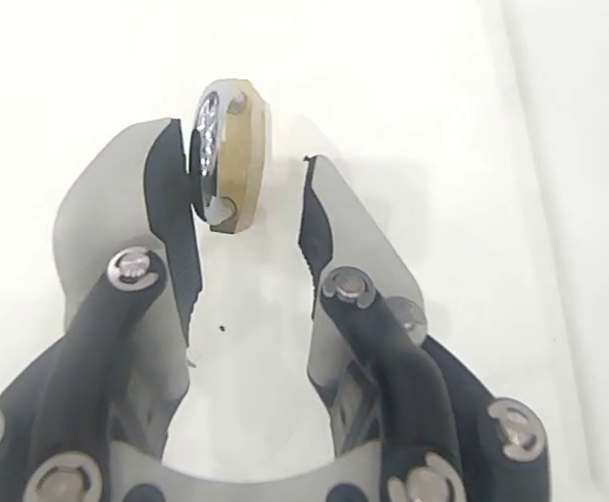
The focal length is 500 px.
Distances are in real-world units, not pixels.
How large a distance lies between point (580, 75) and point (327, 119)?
84 millimetres

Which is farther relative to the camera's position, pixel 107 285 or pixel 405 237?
pixel 405 237

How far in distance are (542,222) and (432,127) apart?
0.153 ft

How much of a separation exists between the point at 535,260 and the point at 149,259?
0.431 feet

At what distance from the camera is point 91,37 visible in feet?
0.53

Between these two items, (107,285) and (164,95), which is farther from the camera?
(164,95)

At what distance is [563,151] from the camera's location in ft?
0.54

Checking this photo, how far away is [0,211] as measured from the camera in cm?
17.0

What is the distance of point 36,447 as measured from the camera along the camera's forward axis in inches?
2.73

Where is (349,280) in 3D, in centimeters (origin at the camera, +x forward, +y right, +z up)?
(9.3, 0.8, -0.5)

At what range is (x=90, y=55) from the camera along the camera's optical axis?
163 millimetres

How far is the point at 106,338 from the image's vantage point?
76 mm

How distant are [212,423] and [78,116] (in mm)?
117

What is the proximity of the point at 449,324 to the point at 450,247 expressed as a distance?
25 mm

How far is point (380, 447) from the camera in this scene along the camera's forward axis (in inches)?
3.02

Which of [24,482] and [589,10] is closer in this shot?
[24,482]

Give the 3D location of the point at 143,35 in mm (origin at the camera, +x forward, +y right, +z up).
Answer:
(162, -57, 76)

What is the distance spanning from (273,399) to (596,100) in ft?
0.48

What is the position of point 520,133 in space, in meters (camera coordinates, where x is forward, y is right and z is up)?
(0.164, 0.071, 0.038)

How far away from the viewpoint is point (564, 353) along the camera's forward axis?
0.17 metres

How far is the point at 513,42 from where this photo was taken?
6.32 inches
